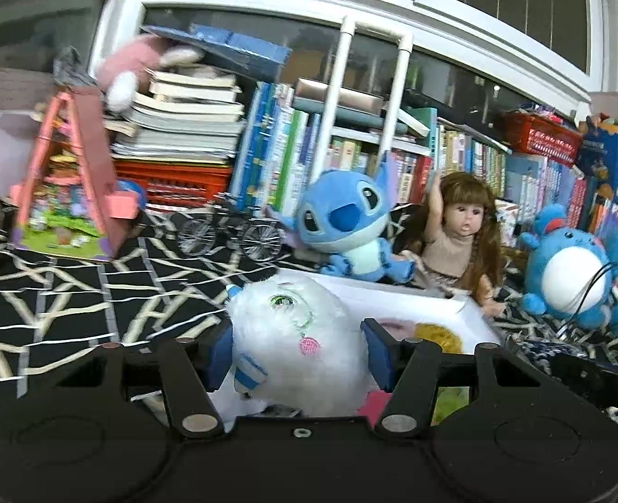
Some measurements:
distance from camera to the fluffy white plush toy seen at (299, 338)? The fluffy white plush toy seen at (299, 338) sits 13.1 centimeters from the camera.
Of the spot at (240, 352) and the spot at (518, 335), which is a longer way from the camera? Between the spot at (240, 352) and the spot at (518, 335), the more distant from the lens is the spot at (518, 335).
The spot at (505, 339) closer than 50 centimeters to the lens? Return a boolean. true
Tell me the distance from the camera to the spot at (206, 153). The z-distance from the camera to the spot at (206, 153) is 51.5 centimeters.
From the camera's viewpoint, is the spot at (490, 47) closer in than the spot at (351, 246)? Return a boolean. false
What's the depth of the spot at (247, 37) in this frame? The camera sees the spot at (247, 37) at a depth of 67.6 centimeters.
